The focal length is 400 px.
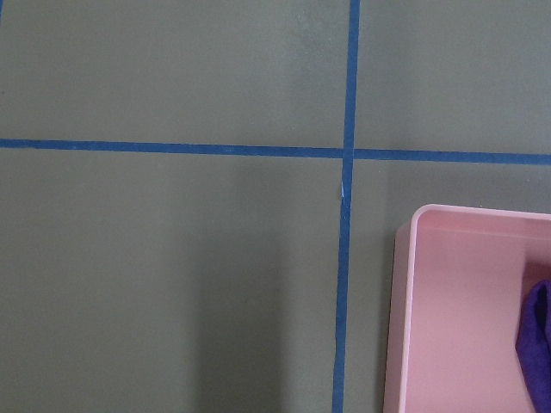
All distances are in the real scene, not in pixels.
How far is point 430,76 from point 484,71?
5.1 centimetres

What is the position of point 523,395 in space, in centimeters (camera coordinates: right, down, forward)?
(22.6, 17.4, 36.1)

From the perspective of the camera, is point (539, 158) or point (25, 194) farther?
point (25, 194)

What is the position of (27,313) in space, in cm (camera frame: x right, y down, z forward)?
(-26.2, 11.4, 41.8)

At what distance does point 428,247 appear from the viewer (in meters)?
0.382

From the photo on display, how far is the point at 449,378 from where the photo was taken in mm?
369

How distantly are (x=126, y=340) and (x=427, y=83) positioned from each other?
39.9 cm

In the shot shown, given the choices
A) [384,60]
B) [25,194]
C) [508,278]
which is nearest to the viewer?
[508,278]

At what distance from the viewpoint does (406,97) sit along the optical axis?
0.399 metres

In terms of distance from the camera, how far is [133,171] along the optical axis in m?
0.420

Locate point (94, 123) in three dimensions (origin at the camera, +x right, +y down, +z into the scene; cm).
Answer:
(-19.6, -8.8, 42.9)

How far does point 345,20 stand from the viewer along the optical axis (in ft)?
1.349

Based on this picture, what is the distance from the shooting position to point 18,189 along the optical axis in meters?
0.432

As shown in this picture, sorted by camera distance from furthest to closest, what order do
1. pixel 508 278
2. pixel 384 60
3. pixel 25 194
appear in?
pixel 25 194 → pixel 384 60 → pixel 508 278

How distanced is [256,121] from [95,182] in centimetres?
18.3

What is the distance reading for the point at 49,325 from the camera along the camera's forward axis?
1.360ft

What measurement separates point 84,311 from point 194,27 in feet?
1.053

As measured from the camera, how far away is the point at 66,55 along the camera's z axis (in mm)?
439

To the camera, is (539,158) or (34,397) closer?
(539,158)

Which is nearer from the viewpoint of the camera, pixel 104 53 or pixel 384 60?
pixel 384 60

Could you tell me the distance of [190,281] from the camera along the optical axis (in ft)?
1.326

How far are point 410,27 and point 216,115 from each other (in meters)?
0.217

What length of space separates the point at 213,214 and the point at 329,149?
0.445 ft
